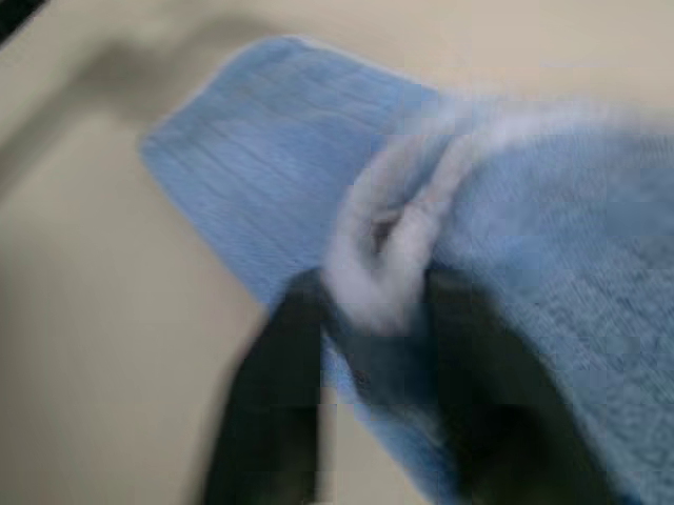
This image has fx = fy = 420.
From the lens, the spot at (435, 408) is about 3 inches away.
Of the spot at (472, 335) and the spot at (202, 107), the one farther from the camera is the spot at (202, 107).
Seen from the camera, the spot at (577, 289) lies at a depth of 3 inches.
Measured point to point, the spot at (472, 335) and the spot at (345, 94) are 6 inches apart.
Of the spot at (301, 311) and the spot at (228, 137), the more distant from the viewpoint is the spot at (228, 137).
The spot at (345, 94) is at a depth of 7 inches.
